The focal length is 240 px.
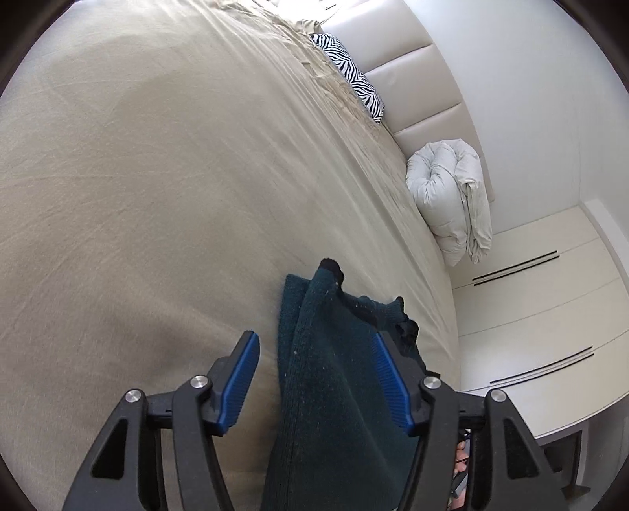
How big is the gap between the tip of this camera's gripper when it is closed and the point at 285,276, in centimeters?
6.5

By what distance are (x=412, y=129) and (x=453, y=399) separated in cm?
160.8

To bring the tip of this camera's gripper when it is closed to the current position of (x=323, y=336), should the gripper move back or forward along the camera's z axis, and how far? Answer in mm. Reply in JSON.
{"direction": "forward", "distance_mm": 49}

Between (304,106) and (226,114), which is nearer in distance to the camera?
(226,114)

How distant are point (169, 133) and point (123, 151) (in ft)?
0.131

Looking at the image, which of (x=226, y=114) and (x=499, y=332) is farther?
(x=499, y=332)

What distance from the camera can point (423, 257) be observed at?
76.1 centimetres

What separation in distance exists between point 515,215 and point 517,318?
0.937m

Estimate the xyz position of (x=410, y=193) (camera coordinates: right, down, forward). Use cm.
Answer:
(45.9, -37.4, 104.8)

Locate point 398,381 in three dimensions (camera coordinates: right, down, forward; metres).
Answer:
(0.030, 0.040, 0.077)

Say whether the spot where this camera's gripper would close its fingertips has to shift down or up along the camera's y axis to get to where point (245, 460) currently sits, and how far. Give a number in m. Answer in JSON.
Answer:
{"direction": "down", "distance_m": 0.075}

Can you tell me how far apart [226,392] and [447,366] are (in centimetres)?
83.0

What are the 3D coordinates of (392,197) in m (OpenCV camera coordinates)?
(0.234, -0.226, 0.678)

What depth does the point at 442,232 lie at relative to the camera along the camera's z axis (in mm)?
1156

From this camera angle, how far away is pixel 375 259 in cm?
36.8

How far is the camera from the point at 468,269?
182.5 cm

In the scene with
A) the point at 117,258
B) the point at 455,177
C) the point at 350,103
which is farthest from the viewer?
the point at 455,177

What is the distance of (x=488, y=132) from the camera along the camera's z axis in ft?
3.887

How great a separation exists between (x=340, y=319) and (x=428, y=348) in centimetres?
42.7

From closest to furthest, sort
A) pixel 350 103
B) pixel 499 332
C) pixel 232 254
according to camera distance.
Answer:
1. pixel 232 254
2. pixel 350 103
3. pixel 499 332

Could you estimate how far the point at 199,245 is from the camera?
124mm

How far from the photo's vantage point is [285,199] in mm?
212

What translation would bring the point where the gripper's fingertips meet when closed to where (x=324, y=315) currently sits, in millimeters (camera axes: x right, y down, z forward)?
(8, -1, 59)

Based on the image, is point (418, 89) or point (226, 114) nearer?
point (226, 114)

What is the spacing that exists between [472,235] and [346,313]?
1.255 meters

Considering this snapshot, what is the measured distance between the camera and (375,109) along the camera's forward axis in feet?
3.291

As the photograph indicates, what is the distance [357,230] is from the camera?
33.5cm
